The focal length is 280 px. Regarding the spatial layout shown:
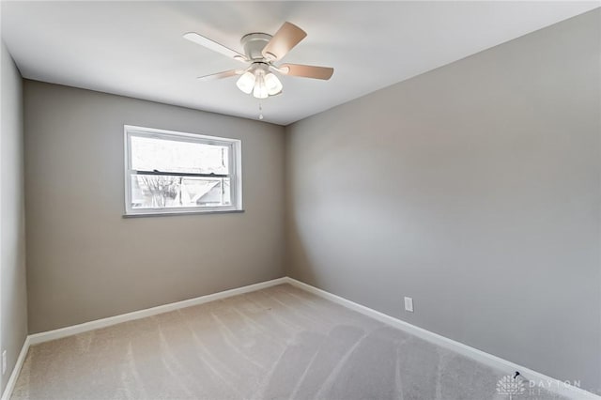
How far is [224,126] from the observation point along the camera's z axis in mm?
3672

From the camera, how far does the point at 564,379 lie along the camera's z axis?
1804mm

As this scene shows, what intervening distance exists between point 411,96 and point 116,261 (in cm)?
339

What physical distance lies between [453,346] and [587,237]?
4.17 feet

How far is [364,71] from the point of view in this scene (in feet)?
8.12

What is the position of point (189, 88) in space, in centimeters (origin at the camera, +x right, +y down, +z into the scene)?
(-111, -111, 279)

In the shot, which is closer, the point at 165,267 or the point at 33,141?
the point at 33,141

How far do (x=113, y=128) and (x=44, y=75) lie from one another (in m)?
0.64

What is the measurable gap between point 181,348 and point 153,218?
1452 mm

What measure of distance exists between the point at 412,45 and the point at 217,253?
3.05 m

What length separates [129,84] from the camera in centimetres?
267

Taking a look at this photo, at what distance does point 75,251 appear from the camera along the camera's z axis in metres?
2.72

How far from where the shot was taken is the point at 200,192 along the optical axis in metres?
3.60

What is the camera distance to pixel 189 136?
347 cm

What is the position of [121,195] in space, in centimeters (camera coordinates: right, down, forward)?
(-189, -4, 296)

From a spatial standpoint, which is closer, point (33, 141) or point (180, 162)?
point (33, 141)

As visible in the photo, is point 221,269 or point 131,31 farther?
point 221,269

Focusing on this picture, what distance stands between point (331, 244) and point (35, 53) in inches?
127

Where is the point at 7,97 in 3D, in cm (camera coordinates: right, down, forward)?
(-206, -72, 197)

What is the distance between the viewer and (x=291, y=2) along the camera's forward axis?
1.59m

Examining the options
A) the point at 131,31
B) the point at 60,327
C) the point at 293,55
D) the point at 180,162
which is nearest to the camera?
the point at 131,31

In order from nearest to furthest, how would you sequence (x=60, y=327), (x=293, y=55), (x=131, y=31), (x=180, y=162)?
(x=131, y=31), (x=293, y=55), (x=60, y=327), (x=180, y=162)

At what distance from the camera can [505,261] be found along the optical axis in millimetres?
2072
